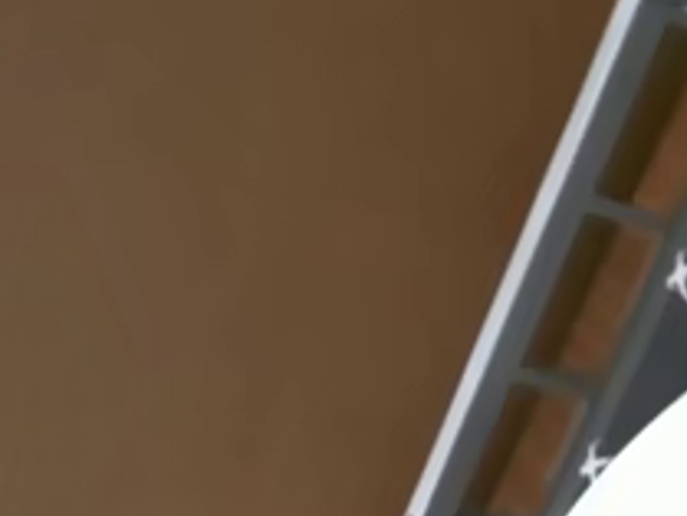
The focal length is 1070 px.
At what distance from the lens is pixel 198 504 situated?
1.471 ft

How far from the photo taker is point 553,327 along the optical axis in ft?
0.99

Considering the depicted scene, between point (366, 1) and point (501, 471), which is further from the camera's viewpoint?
point (366, 1)

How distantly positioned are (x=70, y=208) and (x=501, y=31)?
167 mm

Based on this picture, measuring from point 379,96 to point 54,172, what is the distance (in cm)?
11.7

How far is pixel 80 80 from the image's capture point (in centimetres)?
38.3

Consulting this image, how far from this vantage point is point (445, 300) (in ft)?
1.40

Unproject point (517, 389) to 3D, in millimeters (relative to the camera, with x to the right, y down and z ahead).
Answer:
(52, 39, 311)

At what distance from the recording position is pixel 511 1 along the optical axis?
15.17 inches

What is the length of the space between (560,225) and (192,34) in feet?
0.52

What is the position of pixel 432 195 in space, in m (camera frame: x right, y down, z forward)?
(0.035, -0.023, 0.410)

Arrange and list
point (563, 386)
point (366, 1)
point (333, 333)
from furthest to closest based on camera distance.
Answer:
1. point (333, 333)
2. point (366, 1)
3. point (563, 386)

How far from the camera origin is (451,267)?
422 millimetres

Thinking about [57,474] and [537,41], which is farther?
[57,474]

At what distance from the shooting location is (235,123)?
39.4 cm

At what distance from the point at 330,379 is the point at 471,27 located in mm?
149

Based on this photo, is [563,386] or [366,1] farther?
[366,1]

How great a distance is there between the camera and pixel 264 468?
17.55 inches

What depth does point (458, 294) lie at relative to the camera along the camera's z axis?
427 millimetres

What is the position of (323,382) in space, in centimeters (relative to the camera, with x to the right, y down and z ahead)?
(-0.7, 5.1, 43.5)

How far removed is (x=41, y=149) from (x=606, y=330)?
0.21m

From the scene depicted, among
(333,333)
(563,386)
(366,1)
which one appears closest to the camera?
(563,386)

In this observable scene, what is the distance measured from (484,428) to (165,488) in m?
0.18
